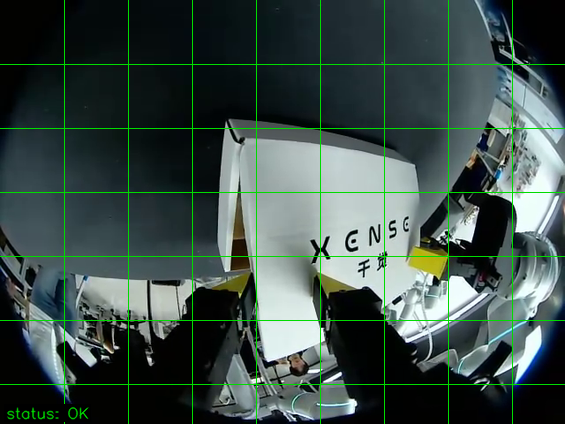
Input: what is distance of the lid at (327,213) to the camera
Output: The depth is 0.12 m.
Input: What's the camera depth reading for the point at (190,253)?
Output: About 0.20 m from the camera.
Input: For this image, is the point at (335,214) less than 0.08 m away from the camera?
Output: No
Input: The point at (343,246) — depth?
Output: Estimated at 0.13 m.
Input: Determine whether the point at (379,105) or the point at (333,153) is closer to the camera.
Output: That's the point at (333,153).
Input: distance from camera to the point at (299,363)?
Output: Depth: 1.42 m.
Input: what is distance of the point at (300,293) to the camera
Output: Estimated at 0.11 m.
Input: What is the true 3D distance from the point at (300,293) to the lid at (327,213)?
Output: Around 0.05 m, point to point.
